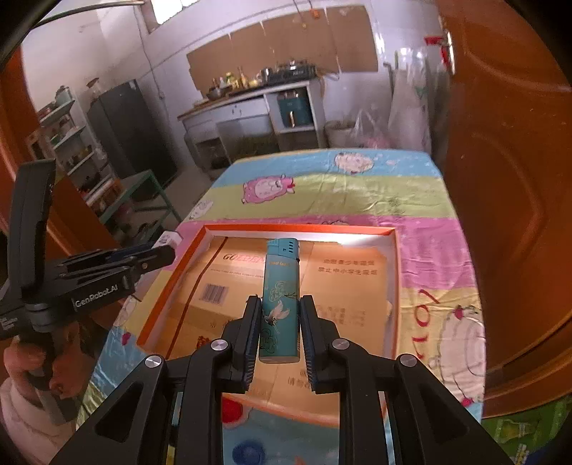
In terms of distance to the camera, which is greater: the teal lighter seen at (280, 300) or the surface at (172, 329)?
The surface at (172, 329) is further.
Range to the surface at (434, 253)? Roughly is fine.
It's 0.25 metres away.
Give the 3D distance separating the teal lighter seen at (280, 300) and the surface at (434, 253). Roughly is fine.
It comes to 0.24 metres.
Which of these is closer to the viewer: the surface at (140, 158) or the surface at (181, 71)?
The surface at (181, 71) is closer.
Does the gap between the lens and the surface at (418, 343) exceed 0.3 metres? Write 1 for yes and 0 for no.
0
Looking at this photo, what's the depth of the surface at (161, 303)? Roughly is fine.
Around 0.28 metres.
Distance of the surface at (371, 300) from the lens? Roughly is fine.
The surface at (371, 300) sits about 0.23 metres away.
